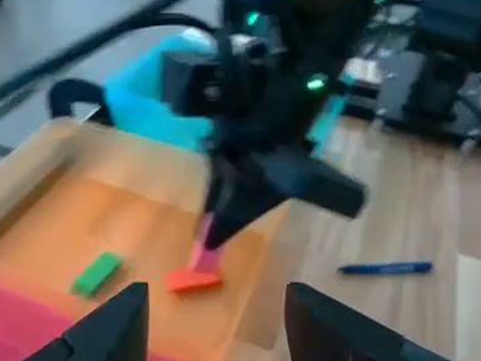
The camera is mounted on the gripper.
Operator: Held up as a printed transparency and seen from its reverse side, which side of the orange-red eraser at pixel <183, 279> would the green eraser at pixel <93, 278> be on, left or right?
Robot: right
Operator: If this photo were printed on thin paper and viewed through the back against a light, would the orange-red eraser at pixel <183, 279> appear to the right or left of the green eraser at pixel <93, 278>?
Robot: left
